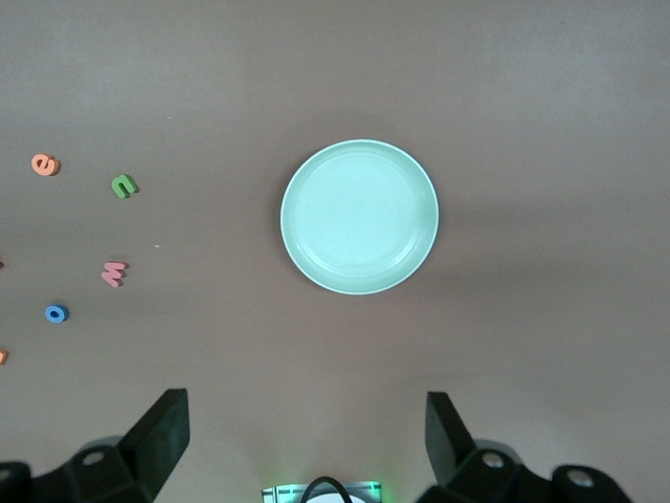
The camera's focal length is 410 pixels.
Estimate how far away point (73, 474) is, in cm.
10.0
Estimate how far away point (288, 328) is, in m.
0.575
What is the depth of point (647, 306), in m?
0.590
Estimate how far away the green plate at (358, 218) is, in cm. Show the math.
True size ~ 19.8 cm
Edges: (280, 217), (438, 217)
Apparent size = 438 - 280 = 158 px
Distance = focal length * true size / apparent size = 410 * 19.8 / 158 = 51.4 cm
